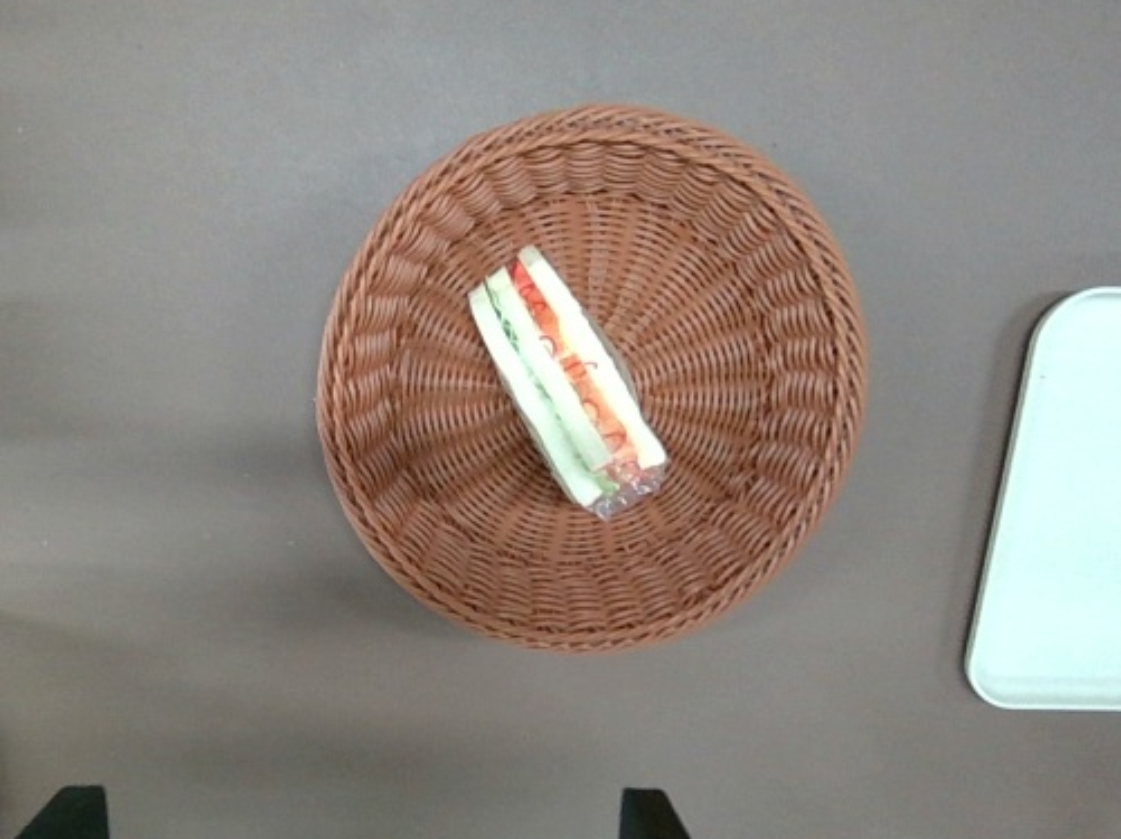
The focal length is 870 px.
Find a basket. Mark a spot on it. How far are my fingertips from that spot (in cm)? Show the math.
Where the fingertips would meet: pixel (371, 802), depth ≈ 16.3 cm
Basket: pixel (705, 265), depth ≈ 48.6 cm
Ahead = object depth − fingertip depth = 48.6 − 16.3 = 32.3 cm
Right of the fingertips ≈ 16.4 cm
Down from the fingertips ≈ -19.8 cm
Straight-line distance = √(ahead² + right² + down²) = √(32.3² + 16.4² + (-19.8)²) = 41.3 cm
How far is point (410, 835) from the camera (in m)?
0.610
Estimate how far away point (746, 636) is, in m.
0.563
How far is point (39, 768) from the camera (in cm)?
60.1
